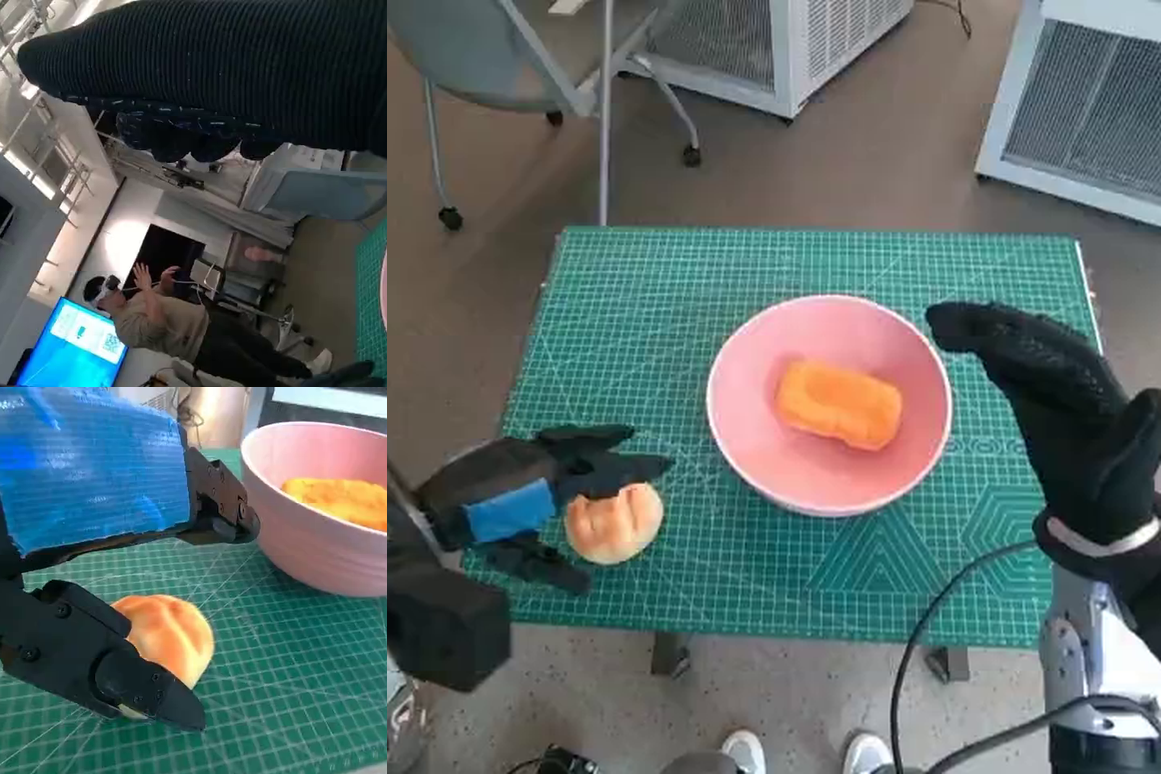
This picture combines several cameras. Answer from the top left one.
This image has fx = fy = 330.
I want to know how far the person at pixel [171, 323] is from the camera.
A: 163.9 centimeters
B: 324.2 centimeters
A

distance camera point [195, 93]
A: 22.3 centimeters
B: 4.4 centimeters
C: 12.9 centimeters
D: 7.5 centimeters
D

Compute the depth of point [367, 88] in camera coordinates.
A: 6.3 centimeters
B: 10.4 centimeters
A

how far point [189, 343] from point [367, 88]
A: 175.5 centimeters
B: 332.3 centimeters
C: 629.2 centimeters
A

